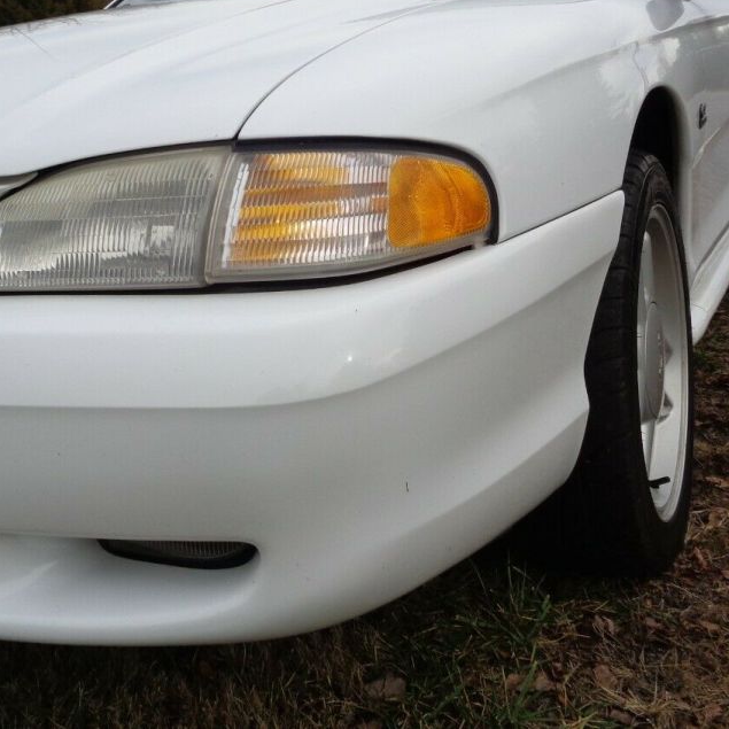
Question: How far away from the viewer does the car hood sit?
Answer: It's 5.0ft away.

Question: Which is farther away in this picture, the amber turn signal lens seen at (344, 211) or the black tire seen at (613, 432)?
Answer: It's the black tire.

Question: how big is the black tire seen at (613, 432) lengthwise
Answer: Estimated 1.9ft.

